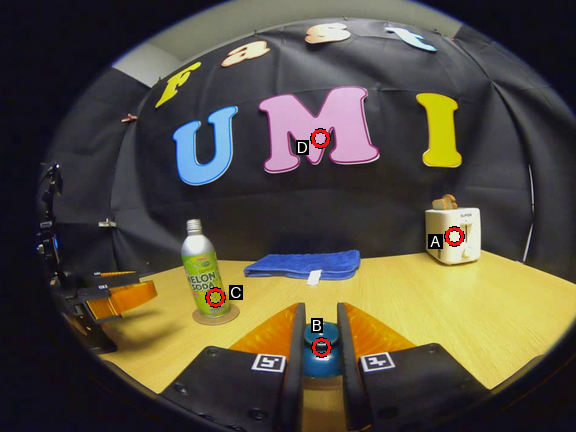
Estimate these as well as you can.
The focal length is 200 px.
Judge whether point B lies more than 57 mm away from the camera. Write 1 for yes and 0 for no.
1

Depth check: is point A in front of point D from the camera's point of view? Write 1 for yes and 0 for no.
1

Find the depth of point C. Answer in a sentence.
Relative to the camera, point C sits at a depth of 307 mm.

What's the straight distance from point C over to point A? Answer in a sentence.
The real-world distance between point C and point A is approximately 593 mm.

